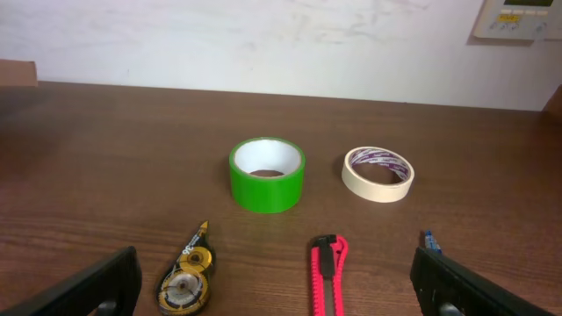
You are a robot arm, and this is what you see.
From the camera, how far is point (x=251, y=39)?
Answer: The depth is 55.5 cm.
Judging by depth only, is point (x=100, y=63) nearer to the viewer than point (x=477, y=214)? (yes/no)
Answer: No.
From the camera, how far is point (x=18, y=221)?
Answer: 30.7 cm or so.
